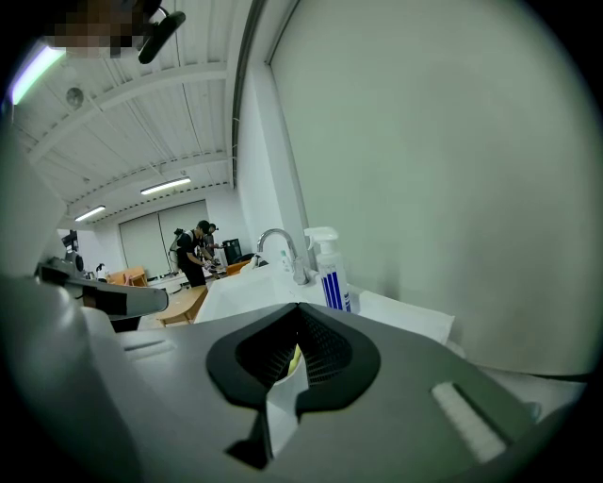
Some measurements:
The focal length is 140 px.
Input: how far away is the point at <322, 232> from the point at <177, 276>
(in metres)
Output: 5.00 metres
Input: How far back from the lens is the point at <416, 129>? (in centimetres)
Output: 26 centimetres
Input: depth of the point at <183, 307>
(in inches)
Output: 52 inches
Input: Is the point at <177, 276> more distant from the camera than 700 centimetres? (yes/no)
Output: no
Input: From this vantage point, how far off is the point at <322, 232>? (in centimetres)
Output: 32 centimetres
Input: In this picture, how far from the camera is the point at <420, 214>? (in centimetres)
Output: 33 centimetres
